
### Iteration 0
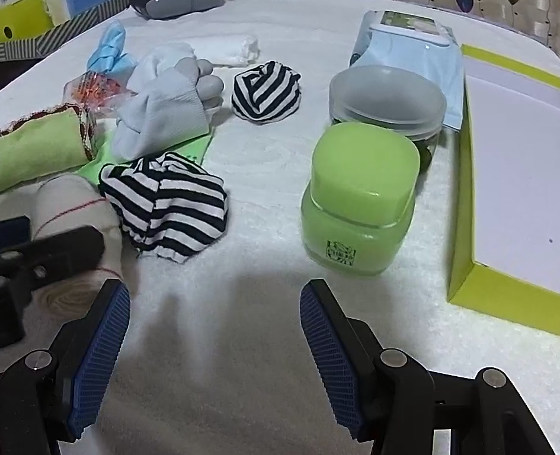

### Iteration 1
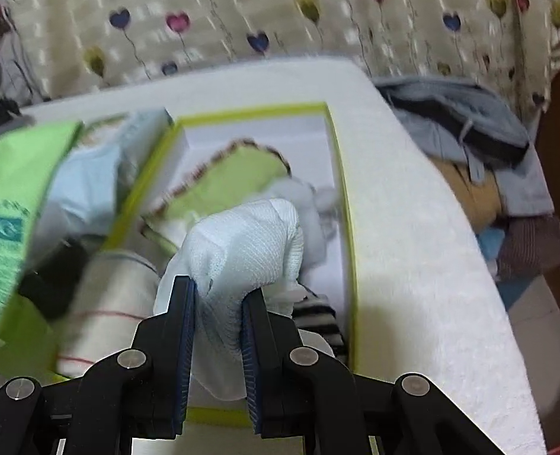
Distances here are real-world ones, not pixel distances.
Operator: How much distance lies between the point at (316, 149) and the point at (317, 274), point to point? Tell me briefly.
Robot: roughly 5.8 inches
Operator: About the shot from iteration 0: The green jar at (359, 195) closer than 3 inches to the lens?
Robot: No.
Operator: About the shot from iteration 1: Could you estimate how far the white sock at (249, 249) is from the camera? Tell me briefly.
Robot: 4.9 inches.
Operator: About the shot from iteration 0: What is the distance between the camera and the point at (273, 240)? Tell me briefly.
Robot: 7.8 inches, roughly.
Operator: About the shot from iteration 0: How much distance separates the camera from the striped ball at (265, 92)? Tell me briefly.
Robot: Roughly 10.3 inches from the viewpoint.
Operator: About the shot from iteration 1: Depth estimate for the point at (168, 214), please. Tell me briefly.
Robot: Close to 9.1 inches.
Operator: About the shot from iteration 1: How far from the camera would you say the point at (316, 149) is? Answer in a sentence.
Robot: It's 13.1 inches away.
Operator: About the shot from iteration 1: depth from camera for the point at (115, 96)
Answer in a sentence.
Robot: That's 21.2 inches.
